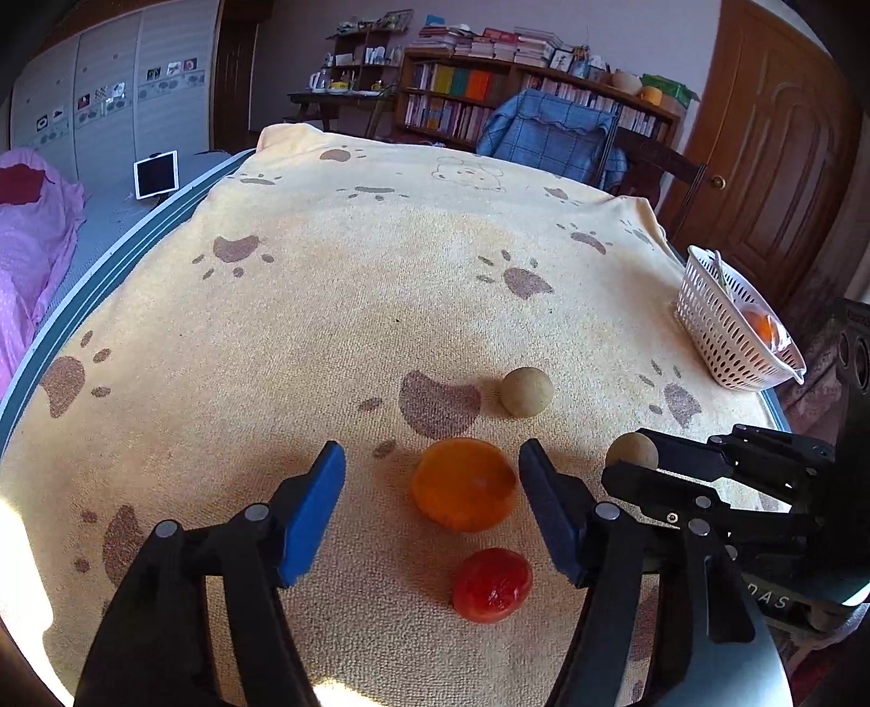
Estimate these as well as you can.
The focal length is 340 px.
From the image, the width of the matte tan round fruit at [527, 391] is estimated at one inch.
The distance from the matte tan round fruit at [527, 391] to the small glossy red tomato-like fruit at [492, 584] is four inches.
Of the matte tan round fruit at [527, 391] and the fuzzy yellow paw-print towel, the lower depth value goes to the matte tan round fruit.
